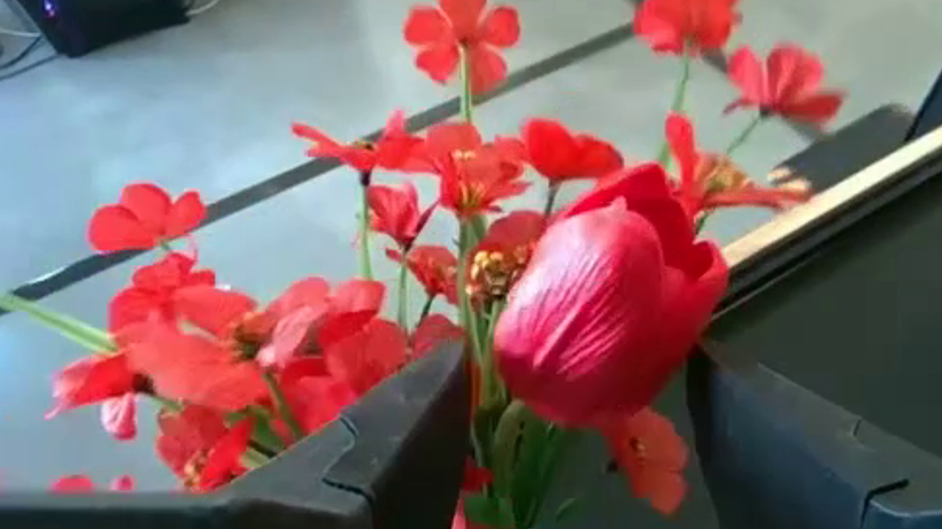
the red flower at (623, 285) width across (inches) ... 1.2
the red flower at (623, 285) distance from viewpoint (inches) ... 3.8
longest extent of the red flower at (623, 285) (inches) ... 1.7
